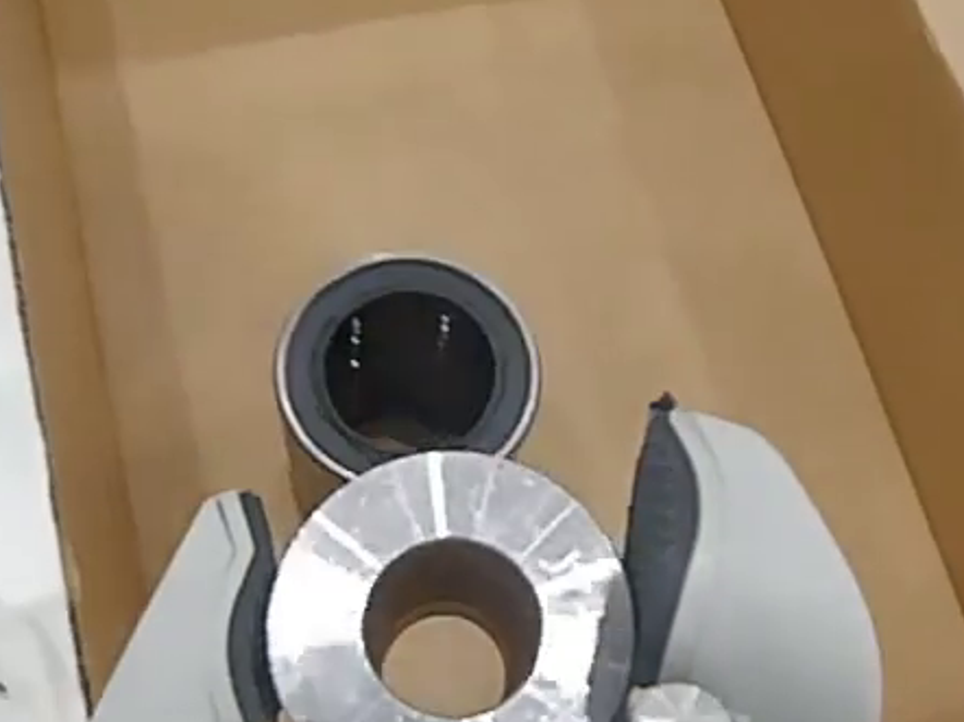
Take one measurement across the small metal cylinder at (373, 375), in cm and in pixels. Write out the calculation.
Actual size ≈ 4.9 cm
Edge pixels: (279, 404), (526, 331)
Size in pixels = √((526 - 279)² + (404 - 331)²) = 258 px
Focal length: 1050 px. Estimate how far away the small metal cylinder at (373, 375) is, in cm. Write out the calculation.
Distance from the camera = focal length × actual size / size in pixels = 1050 × 4.9 / 258 = 19.9 cm
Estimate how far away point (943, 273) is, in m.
0.25
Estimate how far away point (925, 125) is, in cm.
24.7
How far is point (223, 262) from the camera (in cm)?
27.7
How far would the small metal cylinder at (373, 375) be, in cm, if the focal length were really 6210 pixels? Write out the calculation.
Distance from the camera = focal length × actual size / size in pixels = 6210 × 4.9 / 258 = 117.9 cm
